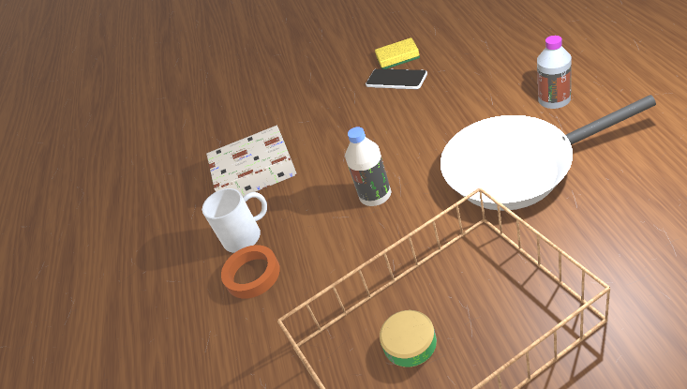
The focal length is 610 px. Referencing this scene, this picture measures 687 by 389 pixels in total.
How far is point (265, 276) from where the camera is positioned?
1.092 m

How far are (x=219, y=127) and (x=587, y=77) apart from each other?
86.4cm

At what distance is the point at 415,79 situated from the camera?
1.431 metres

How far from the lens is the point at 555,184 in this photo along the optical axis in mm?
1039

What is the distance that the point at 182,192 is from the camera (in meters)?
1.367

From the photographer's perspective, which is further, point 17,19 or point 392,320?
point 17,19

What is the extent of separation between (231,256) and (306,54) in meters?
0.717

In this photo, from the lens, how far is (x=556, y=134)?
3.729 feet

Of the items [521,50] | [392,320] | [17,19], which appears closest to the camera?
[392,320]

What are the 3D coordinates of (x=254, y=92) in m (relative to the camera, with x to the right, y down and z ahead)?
(-0.232, -0.266, 1.588)

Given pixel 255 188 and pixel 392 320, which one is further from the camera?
pixel 255 188

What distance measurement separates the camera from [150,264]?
1.227 m

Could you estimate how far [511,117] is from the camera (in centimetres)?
119.5

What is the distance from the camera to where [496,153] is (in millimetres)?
1190

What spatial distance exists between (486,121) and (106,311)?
0.828 m

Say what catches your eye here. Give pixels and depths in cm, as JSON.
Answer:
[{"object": "sponge", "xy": [396, 53], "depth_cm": 149.6}, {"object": "mug", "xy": [236, 222], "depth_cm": 113.9}, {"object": "can", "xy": [408, 338], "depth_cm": 91.2}, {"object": "pan", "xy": [518, 156], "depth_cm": 116.9}]

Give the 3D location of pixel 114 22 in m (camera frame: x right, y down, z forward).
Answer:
(-0.795, -0.596, 2.142)

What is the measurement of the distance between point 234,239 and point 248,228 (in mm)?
34
